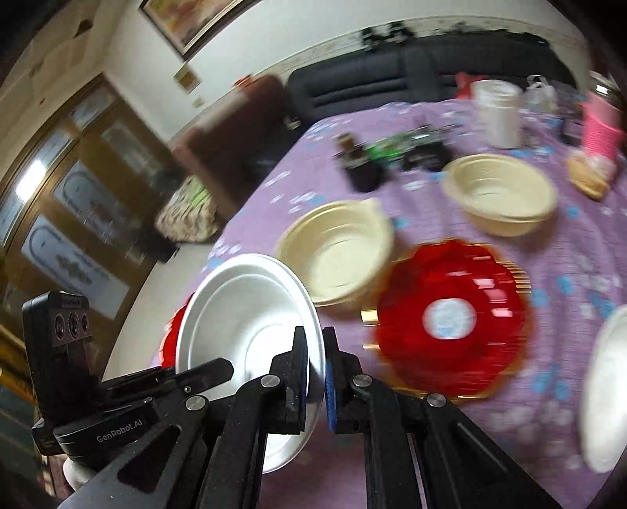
[INFO] camera distance the spot at pixel (121,318) minus the spot at pixel (213,410) (centimetres): 230.5
[INFO] farther object (the spot at pixel (436,201) | the spot at pixel (373,325)): spot at pixel (436,201)
[INFO] farther from camera (the spot at pixel (382,306) vs the spot at pixel (203,113)): spot at pixel (203,113)
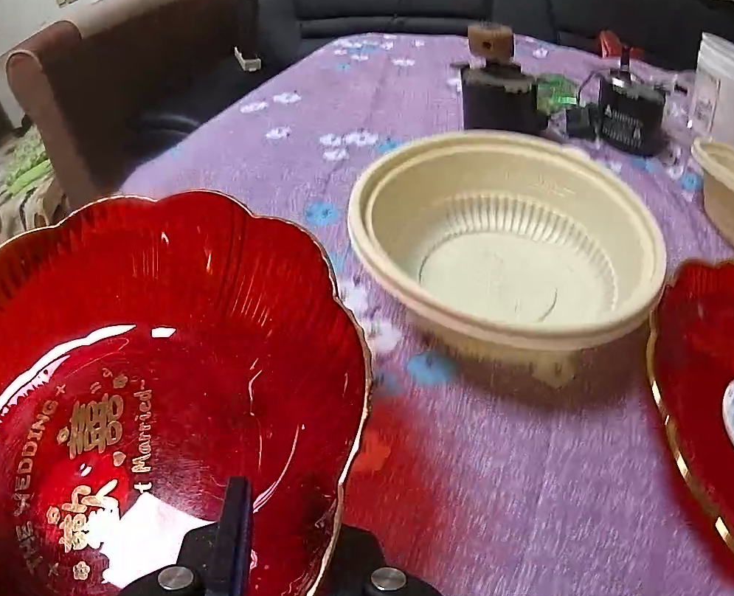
[INFO] camera distance the spot at pixel (23,54) minus the spot at pixel (601,476) (centimetres): 64.1
[INFO] farther object (the spot at pixel (169,486) | the spot at pixel (561,137)): spot at pixel (561,137)
[INFO] farther from camera (the spot at pixel (608,317) vs the spot at pixel (345,51)): spot at pixel (345,51)
